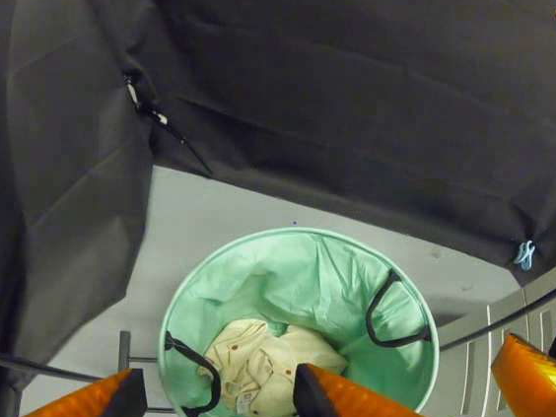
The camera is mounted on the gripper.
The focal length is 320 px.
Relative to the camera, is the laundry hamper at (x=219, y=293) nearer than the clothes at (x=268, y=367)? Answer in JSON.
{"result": true}
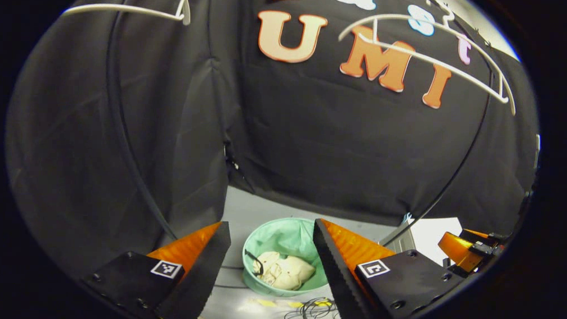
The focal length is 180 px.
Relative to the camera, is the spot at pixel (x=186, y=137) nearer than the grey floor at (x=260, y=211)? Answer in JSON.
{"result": true}
